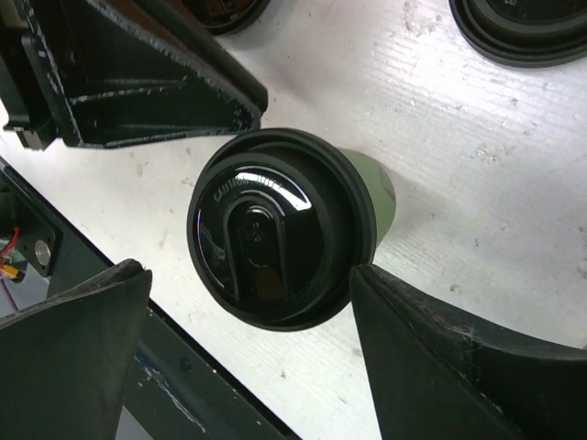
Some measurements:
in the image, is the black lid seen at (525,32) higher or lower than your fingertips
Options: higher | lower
higher
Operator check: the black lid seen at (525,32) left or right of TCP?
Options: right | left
right
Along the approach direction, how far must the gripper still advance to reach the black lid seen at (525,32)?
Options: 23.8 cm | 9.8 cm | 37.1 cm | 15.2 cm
9.8 cm
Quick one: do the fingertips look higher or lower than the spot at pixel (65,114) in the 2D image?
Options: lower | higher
lower
